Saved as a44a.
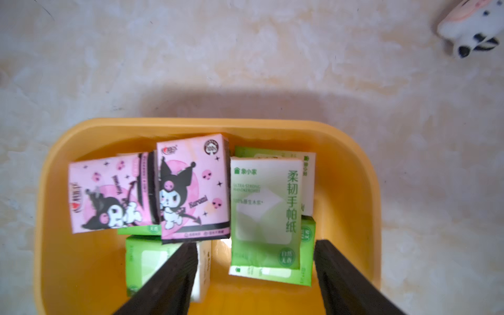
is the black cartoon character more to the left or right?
Left
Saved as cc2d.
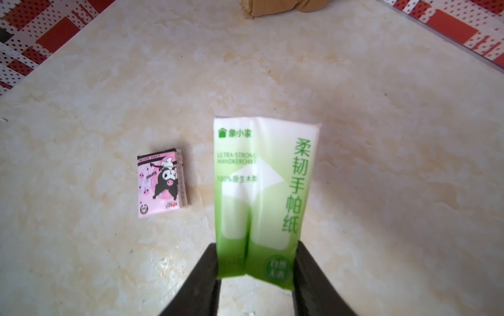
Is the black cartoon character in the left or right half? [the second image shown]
Left
